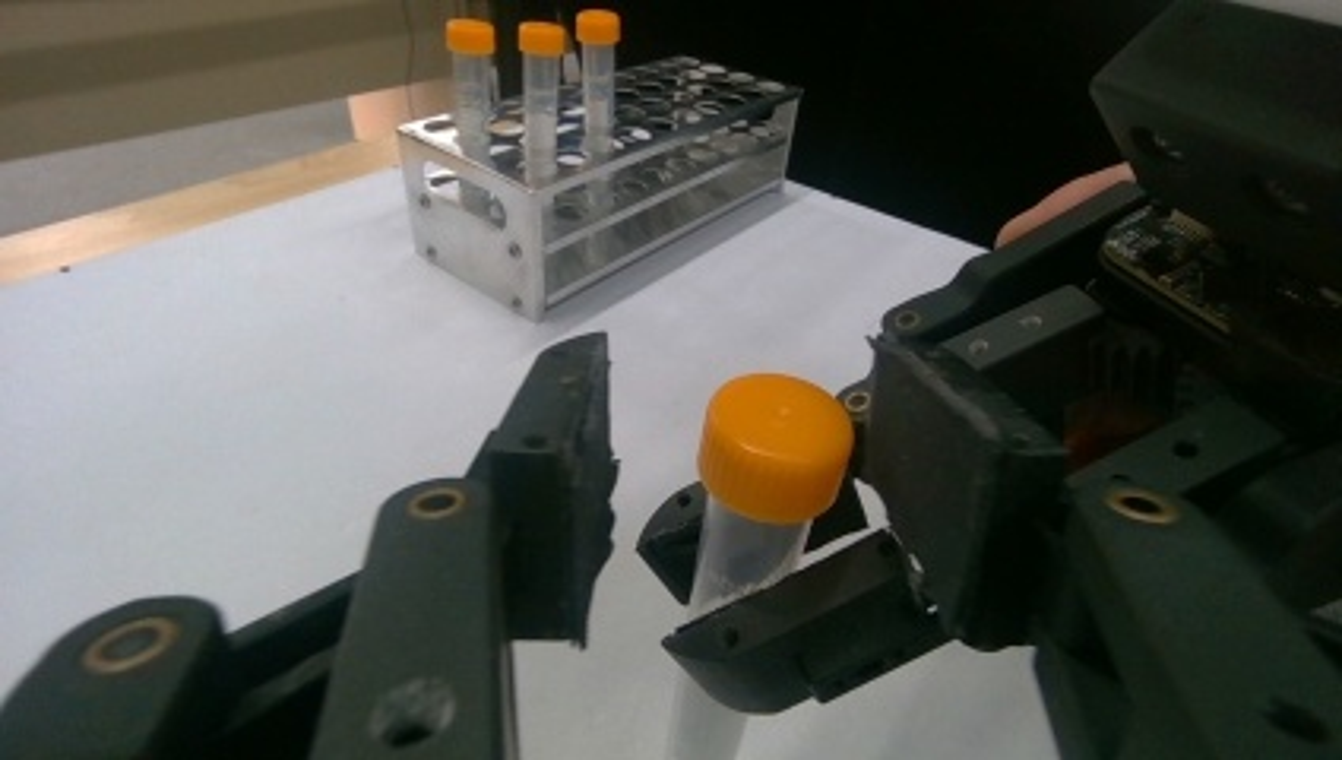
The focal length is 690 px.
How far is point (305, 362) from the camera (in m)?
0.32
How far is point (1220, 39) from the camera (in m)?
0.10
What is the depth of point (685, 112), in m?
0.41
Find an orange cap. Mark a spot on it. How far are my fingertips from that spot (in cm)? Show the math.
Where the fingertips would meet: at (730, 392), depth ≈ 11.2 cm
Orange cap: at (777, 448), depth ≈ 9.4 cm
Forward = object depth - fingertip depth = 9.4 - 11.2 = -1.8 cm
Right of the fingertips ≈ 0.5 cm
Down from the fingertips ≈ 0.7 cm
Straight-line distance = √(forward² + right² + down²) = √((-1.8)² + 0.5² + 0.7²) = 2.0 cm
